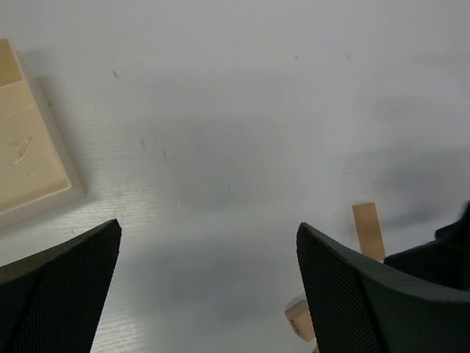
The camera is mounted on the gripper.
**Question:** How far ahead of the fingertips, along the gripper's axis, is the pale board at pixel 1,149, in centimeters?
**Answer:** 15.2

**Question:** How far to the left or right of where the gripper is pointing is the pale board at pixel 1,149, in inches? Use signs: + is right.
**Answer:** -8.9

